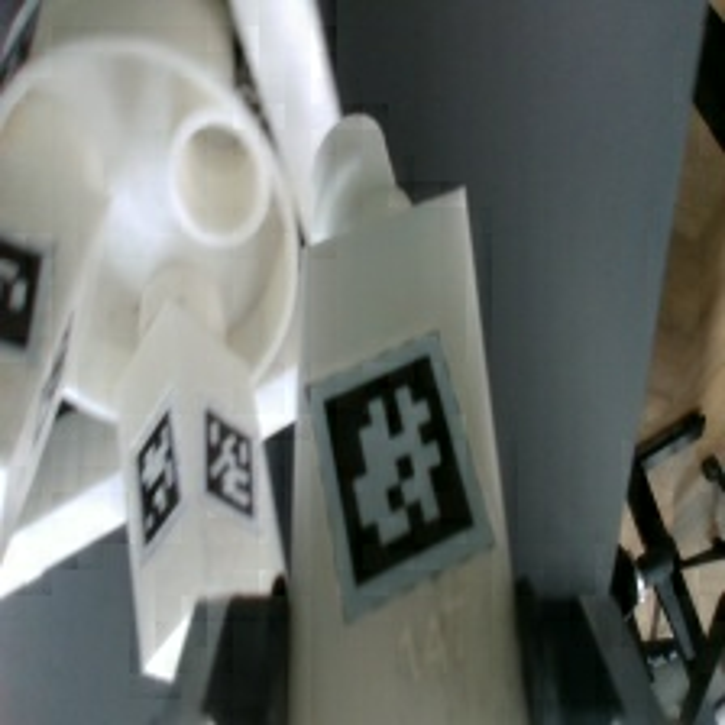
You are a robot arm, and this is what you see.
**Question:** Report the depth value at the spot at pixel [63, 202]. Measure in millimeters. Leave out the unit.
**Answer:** 157

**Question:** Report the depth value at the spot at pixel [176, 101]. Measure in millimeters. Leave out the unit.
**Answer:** 174

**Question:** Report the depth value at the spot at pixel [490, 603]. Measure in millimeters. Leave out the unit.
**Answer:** 74

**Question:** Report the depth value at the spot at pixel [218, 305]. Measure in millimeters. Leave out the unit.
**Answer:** 215

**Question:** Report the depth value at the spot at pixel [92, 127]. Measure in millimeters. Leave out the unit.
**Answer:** 174

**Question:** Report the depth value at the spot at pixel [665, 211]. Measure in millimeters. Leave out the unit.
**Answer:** 272

